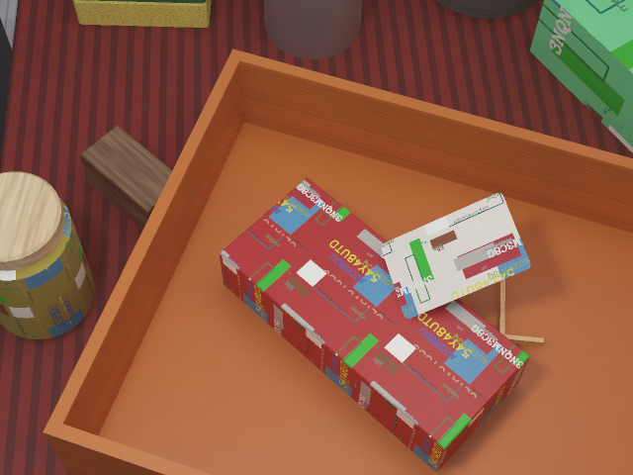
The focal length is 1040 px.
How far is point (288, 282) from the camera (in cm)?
67.6
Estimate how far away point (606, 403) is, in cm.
68.5
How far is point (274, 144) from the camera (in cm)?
78.6
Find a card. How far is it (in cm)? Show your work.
Pixel: (455, 255)
Opposite edges: (393, 281), (516, 229)
Size in the image = sqrt((516 - 393)^2 + (281 - 229)^2) = 134 px
Physical size ≈ 8.5 cm
Depth = focal length * physical size / size in the image = 1040 * 8.5 / 134 = 66.0 cm
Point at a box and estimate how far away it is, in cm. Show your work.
Pixel: (366, 326)
Opposite edges: (261, 218), (486, 417)
Size in the image = sqrt((486 - 261)^2 + (417 - 218)^2) = 300 px
Physical size ≈ 19.6 cm
Depth = focal length * physical size / size in the image = 1040 * 19.6 / 300 = 67.9 cm
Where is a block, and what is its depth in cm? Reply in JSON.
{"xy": [126, 174], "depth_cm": 72.7}
